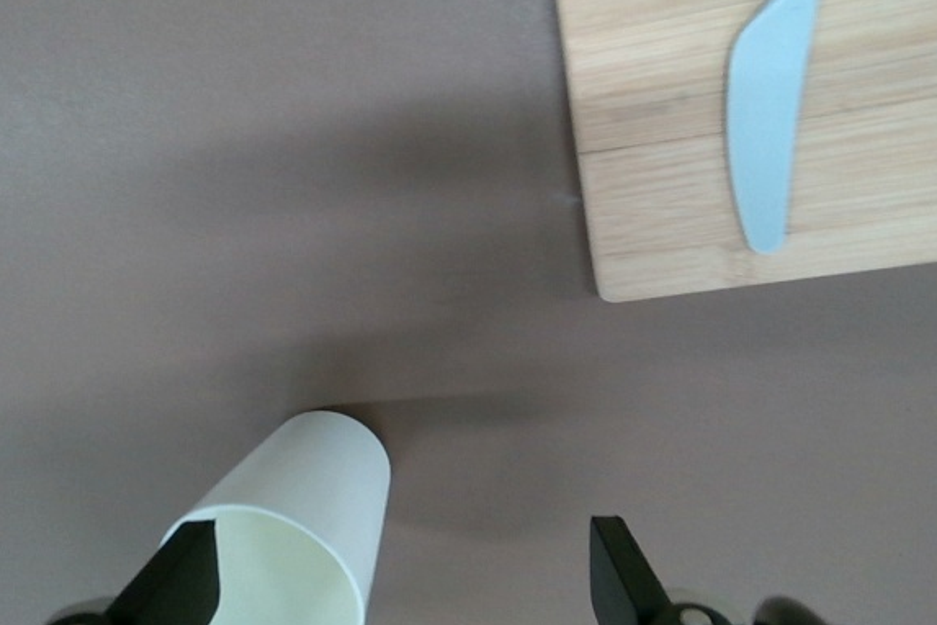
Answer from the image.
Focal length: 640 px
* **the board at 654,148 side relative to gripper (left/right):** Right
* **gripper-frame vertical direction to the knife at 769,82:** Up
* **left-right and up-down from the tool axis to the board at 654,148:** Right by 3.2 in / up by 4.1 in
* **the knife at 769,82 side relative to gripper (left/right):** Right
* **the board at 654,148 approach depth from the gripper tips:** 2.4 in
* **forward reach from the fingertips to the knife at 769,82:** 2.0 in
